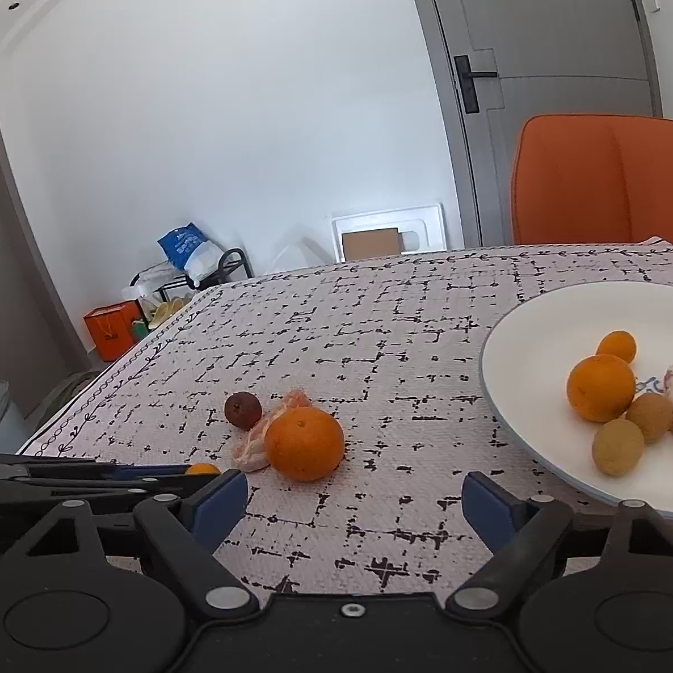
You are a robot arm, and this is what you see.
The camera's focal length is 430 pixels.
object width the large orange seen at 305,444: 4 cm
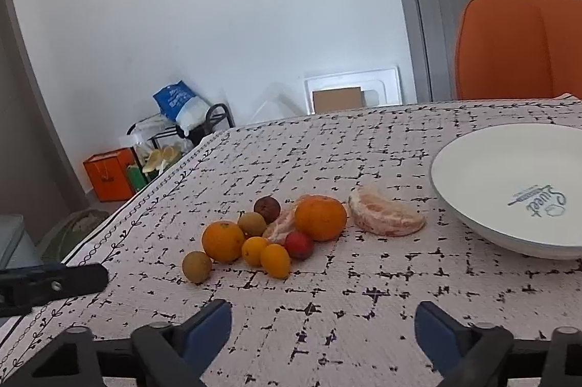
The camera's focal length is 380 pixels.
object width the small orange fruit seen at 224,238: 4 cm
